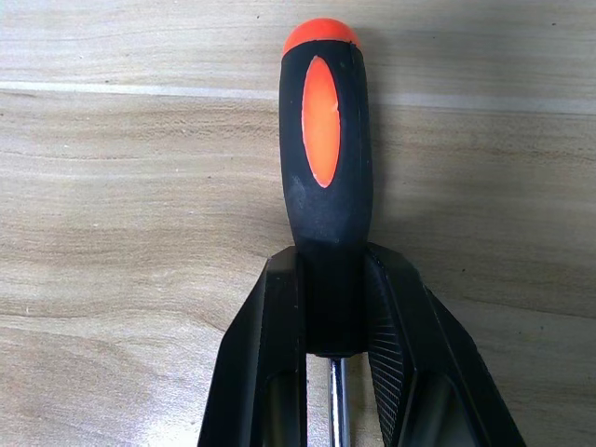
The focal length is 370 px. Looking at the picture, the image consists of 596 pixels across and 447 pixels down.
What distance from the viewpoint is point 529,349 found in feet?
0.324

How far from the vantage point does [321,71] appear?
90 millimetres

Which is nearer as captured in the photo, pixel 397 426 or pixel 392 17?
pixel 397 426

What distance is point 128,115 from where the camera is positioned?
13.0 cm

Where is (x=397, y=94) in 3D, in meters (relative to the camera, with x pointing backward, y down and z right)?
(-0.117, -0.042, 0.033)

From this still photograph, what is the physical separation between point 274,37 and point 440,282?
0.098 m

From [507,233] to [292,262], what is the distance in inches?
2.57

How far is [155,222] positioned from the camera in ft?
0.393

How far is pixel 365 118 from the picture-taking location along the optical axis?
92 millimetres

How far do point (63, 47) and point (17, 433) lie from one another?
13.6 centimetres

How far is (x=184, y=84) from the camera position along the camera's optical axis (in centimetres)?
12.9

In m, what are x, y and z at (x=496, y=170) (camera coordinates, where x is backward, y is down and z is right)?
(-0.109, -0.016, 0.061)

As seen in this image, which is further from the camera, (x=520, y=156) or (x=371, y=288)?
(x=520, y=156)

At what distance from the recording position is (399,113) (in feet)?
0.381

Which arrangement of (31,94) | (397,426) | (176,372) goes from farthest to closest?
(31,94)
(176,372)
(397,426)

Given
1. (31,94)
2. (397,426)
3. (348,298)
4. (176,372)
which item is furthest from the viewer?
(31,94)

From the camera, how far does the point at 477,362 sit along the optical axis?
62 mm

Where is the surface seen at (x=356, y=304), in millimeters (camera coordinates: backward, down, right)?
(-90, 19, 15)

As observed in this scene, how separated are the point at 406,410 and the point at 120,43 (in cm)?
15.1

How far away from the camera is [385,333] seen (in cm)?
7.2

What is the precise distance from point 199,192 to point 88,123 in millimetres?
52

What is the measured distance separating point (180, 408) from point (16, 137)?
115mm

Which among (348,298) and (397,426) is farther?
(348,298)
